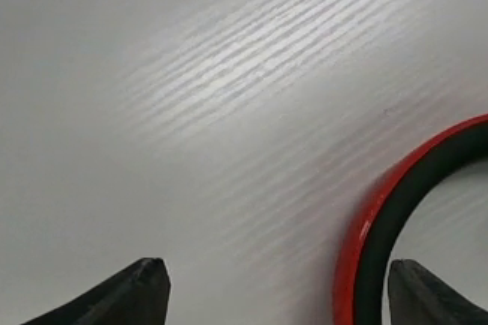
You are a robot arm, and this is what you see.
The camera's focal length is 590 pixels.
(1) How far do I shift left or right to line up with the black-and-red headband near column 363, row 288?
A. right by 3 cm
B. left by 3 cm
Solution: A
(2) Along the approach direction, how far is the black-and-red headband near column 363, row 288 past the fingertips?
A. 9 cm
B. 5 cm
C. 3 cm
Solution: C
